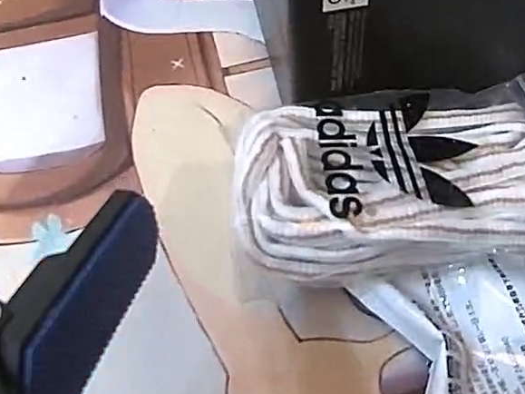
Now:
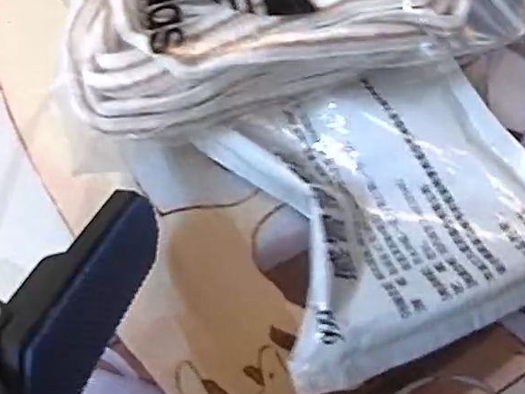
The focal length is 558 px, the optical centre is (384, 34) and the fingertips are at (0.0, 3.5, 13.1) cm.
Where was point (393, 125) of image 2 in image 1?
[507, 294]
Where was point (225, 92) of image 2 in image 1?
[383, 255]
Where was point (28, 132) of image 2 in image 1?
[172, 242]
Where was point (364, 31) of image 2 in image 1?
[501, 226]
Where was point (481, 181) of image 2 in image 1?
out of view
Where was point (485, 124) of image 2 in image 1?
out of view
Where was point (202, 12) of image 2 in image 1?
[373, 186]
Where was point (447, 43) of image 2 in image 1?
out of view
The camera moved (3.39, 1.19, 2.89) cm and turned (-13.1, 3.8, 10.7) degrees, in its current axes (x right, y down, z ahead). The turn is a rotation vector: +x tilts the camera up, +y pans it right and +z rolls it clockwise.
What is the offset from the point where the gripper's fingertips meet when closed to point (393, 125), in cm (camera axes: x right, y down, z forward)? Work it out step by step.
In image 1: (507, 294)
Lens distortion: too large to triangulate
Depth ≈ 12.3 cm
Right of the camera = (x - centre x) * depth / focal length = (393 - 384) * 12.3 / 558 = 0.2 cm
Down from the camera = (y - centre y) * depth / focal length = (125 - 34) * 12.3 / 558 = 2.0 cm
Offset = (right, down, depth) - fingertips = (0.2, 2.0, 12.3) - (0.0, 3.5, 13.1) = (0.2, -1.5, -0.8) cm
Would closing now pinch that exact spot? maybe
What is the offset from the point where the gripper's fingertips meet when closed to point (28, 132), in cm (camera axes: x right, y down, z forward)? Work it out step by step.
In image 1: (172, 242)
Lens distortion: too large to triangulate
Depth ≈ 13.3 cm
Right of the camera ≈ -10.1 cm
Down from the camera ≈ 2.8 cm
Offset = (right, down, depth) - fingertips = (-10.1, 2.8, 13.3) - (0.0, 3.5, 13.1) = (-10.1, -0.7, 0.2) cm
Would closing now pinch that exact spot? no
